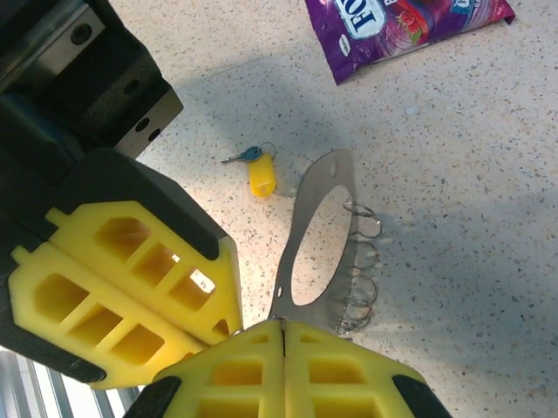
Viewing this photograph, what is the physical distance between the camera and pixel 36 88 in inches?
3.25

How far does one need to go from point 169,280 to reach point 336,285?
18.6cm

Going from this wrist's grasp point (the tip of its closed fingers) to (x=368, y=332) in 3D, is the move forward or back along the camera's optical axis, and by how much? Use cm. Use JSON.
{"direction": "forward", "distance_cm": 14.6}

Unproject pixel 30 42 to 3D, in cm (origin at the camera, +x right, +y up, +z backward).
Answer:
(-5.6, 3.8, -7.6)

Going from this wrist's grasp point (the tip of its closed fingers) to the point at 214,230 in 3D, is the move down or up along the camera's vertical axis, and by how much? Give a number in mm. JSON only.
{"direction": "up", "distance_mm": 30}

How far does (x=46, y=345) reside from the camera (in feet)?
0.27

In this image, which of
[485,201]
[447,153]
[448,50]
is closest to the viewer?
[485,201]

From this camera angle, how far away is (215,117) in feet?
1.11

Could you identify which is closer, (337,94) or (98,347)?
(98,347)

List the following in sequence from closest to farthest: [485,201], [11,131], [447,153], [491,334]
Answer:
[11,131], [491,334], [485,201], [447,153]

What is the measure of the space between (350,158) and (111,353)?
24.5cm

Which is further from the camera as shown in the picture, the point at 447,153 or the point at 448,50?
the point at 448,50

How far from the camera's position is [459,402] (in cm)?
21.3

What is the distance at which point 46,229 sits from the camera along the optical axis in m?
0.08

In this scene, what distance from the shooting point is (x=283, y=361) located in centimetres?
6.8

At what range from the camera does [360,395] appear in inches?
2.28

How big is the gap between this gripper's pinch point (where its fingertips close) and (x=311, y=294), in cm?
16.7

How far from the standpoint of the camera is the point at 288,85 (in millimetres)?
335

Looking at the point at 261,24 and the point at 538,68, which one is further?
the point at 261,24

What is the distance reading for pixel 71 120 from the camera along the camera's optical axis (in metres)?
0.09

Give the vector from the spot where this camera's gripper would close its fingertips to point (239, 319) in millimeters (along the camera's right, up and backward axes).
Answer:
(-13, 4, -3)

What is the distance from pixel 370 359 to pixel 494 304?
0.21 m

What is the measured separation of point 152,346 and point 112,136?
67 millimetres

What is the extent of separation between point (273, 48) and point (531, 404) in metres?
0.36

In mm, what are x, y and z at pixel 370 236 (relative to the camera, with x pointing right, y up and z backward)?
(70, -18, -264)

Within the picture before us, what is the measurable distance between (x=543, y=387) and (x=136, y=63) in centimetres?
27.6

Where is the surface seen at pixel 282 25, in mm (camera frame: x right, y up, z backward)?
(3, 203, -369)
